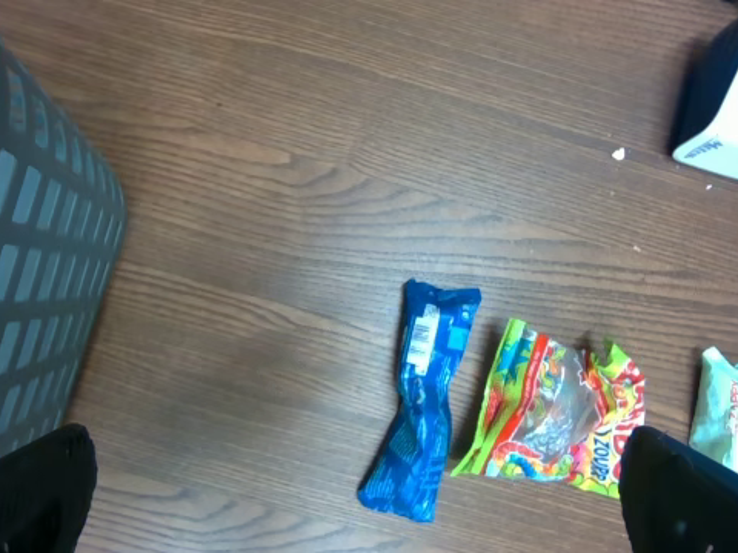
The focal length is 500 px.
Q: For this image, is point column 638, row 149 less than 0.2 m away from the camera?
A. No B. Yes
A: A
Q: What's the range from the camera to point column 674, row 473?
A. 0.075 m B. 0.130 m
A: A
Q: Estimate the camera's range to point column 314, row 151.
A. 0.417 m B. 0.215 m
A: A
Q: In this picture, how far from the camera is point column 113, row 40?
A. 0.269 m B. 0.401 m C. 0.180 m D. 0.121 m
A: B
